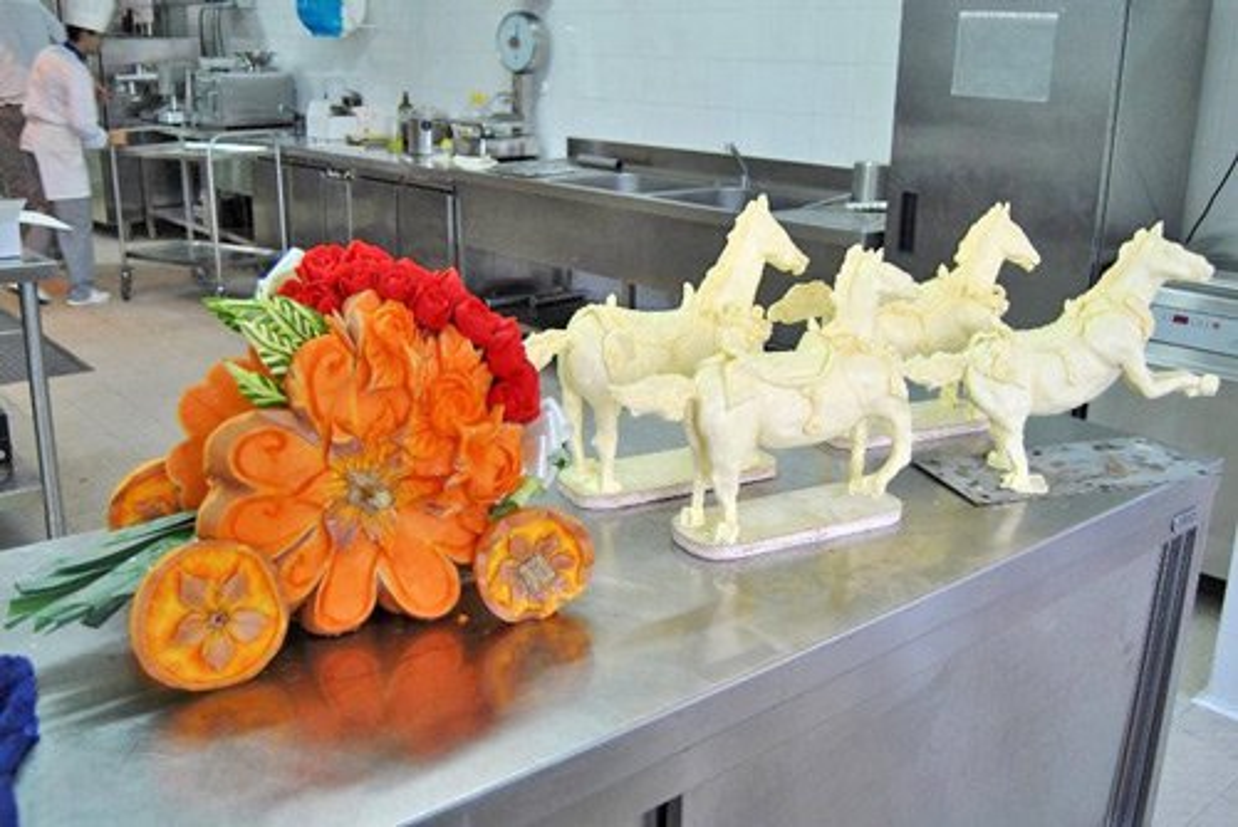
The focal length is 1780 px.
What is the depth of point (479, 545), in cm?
246.4
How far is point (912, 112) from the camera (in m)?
4.826
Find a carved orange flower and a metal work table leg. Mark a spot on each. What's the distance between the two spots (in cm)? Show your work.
Carved orange flower: at (365, 469), depth ≈ 239.8 cm
Metal work table leg: at (43, 412), depth ≈ 445.1 cm
Gap across the image ≈ 109.8 cm
Depth gap = 445.1 − 239.8 = 205.3 cm
Total distance = √(gap across the image² + depth gap²) = √(109.8² + 205.3²) = 232.8 cm
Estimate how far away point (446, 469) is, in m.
2.413
